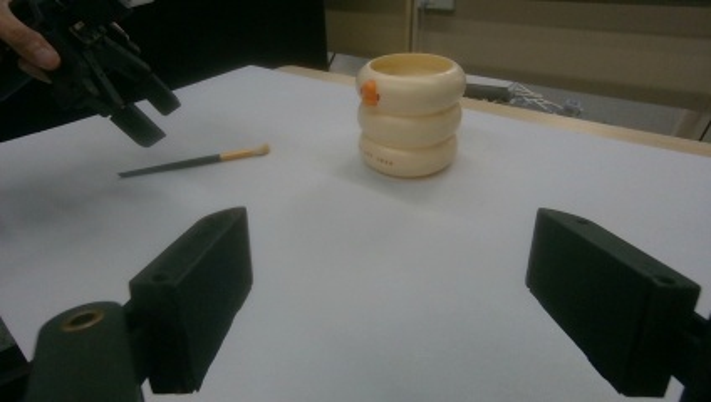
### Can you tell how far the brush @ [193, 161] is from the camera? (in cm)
About 41.2 cm.

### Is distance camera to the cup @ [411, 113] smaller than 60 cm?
Yep.

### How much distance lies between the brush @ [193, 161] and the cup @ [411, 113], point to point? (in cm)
About 25.1 cm.

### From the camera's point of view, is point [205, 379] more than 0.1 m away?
Yep.

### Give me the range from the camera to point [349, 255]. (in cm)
About 28.4 cm.

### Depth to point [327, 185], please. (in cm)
About 36.6 cm.

